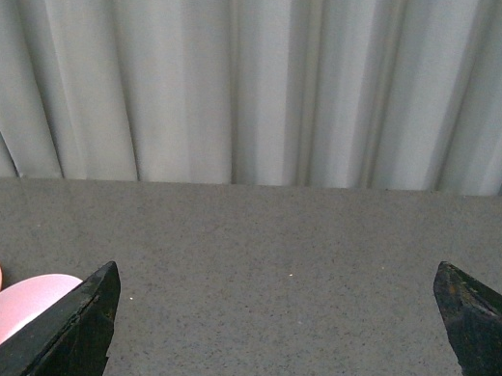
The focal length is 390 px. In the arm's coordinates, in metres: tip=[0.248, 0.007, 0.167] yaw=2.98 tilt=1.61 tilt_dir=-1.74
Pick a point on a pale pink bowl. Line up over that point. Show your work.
Pale pink bowl: at (28, 298)
Spot straight below the gripper: below the picture
Gap right in the picture ≈ -0.252 m
Gap up in the picture ≈ 0.246 m
Picture right, in the arm's axes = (cos(yaw), sin(yaw)) = (cos(2.98), sin(2.98)) = (-0.987, 0.161)
Picture up, in the arm's axes = (-sin(yaw), cos(yaw)) = (-0.161, -0.987)
Move = gap right * picture right + gap up * picture up = -0.252 * (-0.987, 0.161) + 0.246 * (-0.161, -0.987) = (0.209, -0.283) m
Target = tip + move = (0.248, 0.007) + (0.209, -0.283) = (0.457, -0.276) m
Length of the move = sqrt(0.209^2 + (-0.283)^2) = 0.352 m
Already lined up (within 0.02 m)? 0.352 >= 0.02, so no
